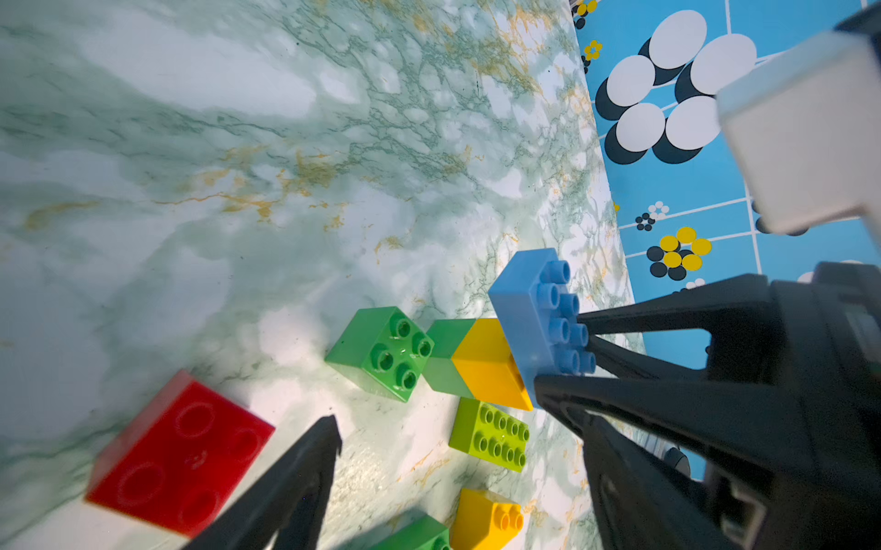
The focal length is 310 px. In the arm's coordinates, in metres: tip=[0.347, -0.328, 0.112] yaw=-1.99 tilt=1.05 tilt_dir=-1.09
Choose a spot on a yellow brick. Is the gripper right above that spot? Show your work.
Yellow brick: pixel (484, 363)
Going straight down, the gripper lands at: (320, 401)
Gap right in the picture ≈ 0.051 m
Gap up in the picture ≈ 0.017 m
Picture right, in the arm's axes = (cos(yaw), sin(yaw)) = (cos(-1.99), sin(-1.99)) = (-0.407, -0.913)
Picture up, in the arm's axes = (-sin(yaw), cos(yaw)) = (0.913, -0.407)
Move = gap right × picture right + gap up × picture up = 0.051 × (-0.407, -0.913) + 0.017 × (0.913, -0.407) = (-0.005, -0.053) m
Goal = tip + move = (0.347, -0.328) + (-0.005, -0.053) = (0.342, -0.381) m
Distance to move = √((-0.005)² + (-0.053)²) = 0.053 m
Lined up (within 0.02 m)? 0.053 ≥ 0.02, so no
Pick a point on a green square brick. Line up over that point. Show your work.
Green square brick: pixel (417, 533)
Going straight down, the gripper lands at: (320, 401)
Gap right in the picture ≈ 0.060 m
Gap up in the picture ≈ -0.070 m
Picture right, in the arm's axes = (cos(yaw), sin(yaw)) = (cos(-1.99), sin(-1.99)) = (-0.407, -0.913)
Picture up, in the arm's axes = (-sin(yaw), cos(yaw)) = (0.913, -0.407)
Move = gap right × picture right + gap up × picture up = 0.060 × (-0.407, -0.913) + (-0.070) × (0.913, -0.407) = (-0.088, -0.026) m
Goal = tip + move = (0.347, -0.328) + (-0.088, -0.026) = (0.259, -0.354) m
Distance to move = √((-0.088)² + (-0.026)²) = 0.092 m
Lined up before moving (within 0.02 m)? 0.092 ≥ 0.02, so no
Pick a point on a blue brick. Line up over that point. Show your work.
Blue brick: pixel (533, 302)
Going straight down, the gripper lands at: (320, 401)
Gap right in the picture ≈ 0.026 m
Gap up in the picture ≈ 0.039 m
Picture right, in the arm's axes = (cos(yaw), sin(yaw)) = (cos(-1.99), sin(-1.99)) = (-0.407, -0.913)
Picture up, in the arm's axes = (-sin(yaw), cos(yaw)) = (0.913, -0.407)
Move = gap right × picture right + gap up × picture up = 0.026 × (-0.407, -0.913) + 0.039 × (0.913, -0.407) = (0.025, -0.040) m
Goal = tip + move = (0.347, -0.328) + (0.025, -0.040) = (0.372, -0.368) m
Distance to move = √(0.025² + (-0.040)²) = 0.047 m
Lined up before moving (within 0.02 m)? 0.047 ≥ 0.02, so no
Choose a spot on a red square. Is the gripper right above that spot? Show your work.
Red square: pixel (170, 470)
Going straight down, the gripper lands at: (320, 401)
Gap right in the picture ≈ -0.060 m
Gap up in the picture ≈ -0.008 m
Picture right, in the arm's axes = (cos(yaw), sin(yaw)) = (cos(-1.99), sin(-1.99)) = (-0.407, -0.913)
Picture up, in the arm's axes = (-sin(yaw), cos(yaw)) = (0.913, -0.407)
Move = gap right × picture right + gap up × picture up = -0.060 × (-0.407, -0.913) + (-0.008) × (0.913, -0.407) = (0.017, 0.058) m
Goal = tip + move = (0.347, -0.328) + (0.017, 0.058) = (0.364, -0.270) m
Distance to move = √(0.017² + 0.058²) = 0.060 m
Lined up (within 0.02 m)? 0.060 ≥ 0.02, so no
